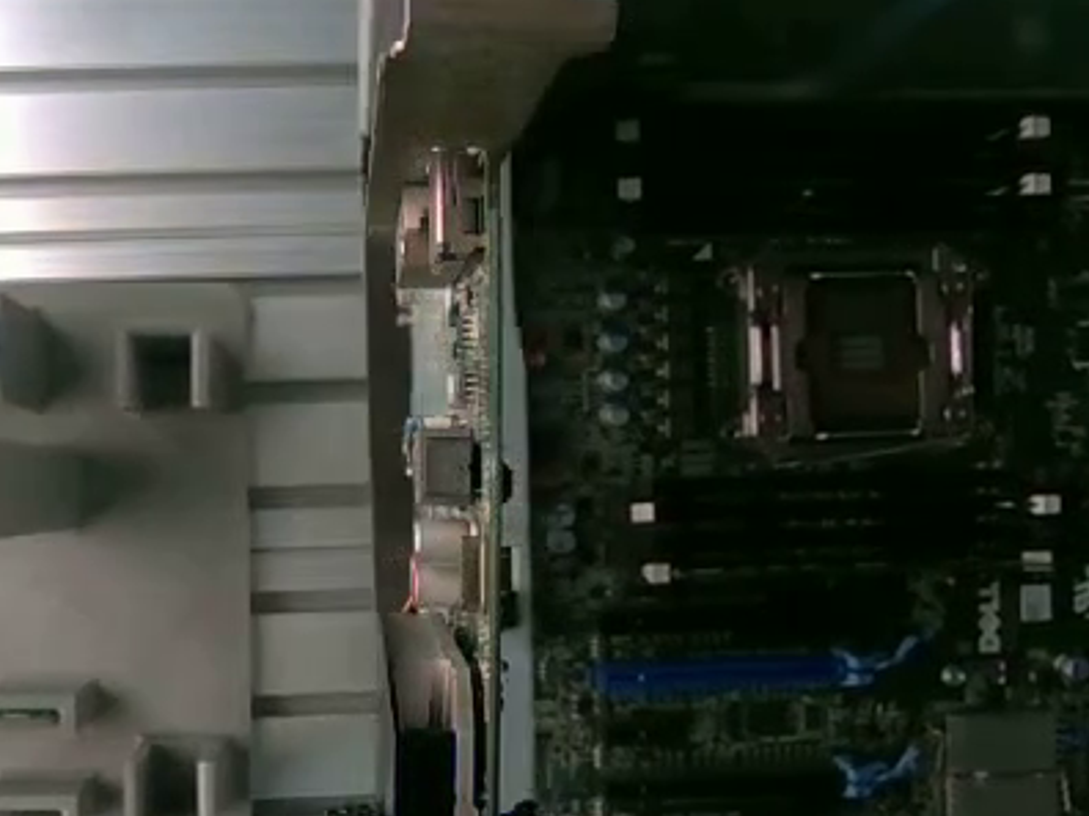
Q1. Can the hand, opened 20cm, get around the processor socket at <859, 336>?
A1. Yes

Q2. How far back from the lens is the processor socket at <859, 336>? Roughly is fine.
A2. 16in

